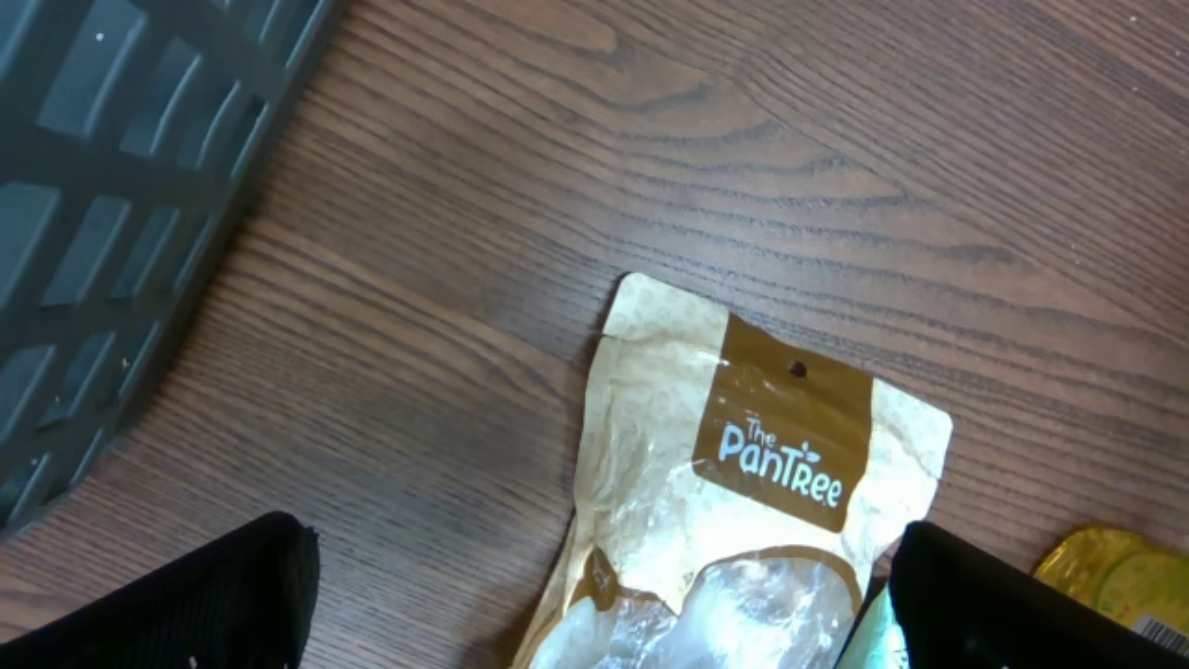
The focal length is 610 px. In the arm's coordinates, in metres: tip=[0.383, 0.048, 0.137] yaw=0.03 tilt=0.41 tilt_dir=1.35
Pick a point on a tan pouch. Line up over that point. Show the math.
Tan pouch: pixel (762, 458)
Where the gripper would land: (554, 400)
Error right in the image ≈ 0.074 m
Error up in the image ≈ -0.016 m
Image right, in the arm's axes = (cos(yaw), sin(yaw)) = (cos(0.03), sin(0.03)) = (1.000, 0.030)
Image up, in the arm's axes = (-sin(yaw), cos(yaw)) = (-0.030, 1.000)
Move = error right × image right + error up × image up = 0.074 × (1.000, 0.030) + (-0.016) × (-0.030, 1.000) = (0.074, -0.014) m
Target = tip + move = (0.383, 0.048) + (0.074, -0.014) = (0.457, 0.034) m
Length of the move = √(0.074² + (-0.014)²) = 0.075 m
Lined up already (within 0.02 m)? 0.075 ≥ 0.02, so no
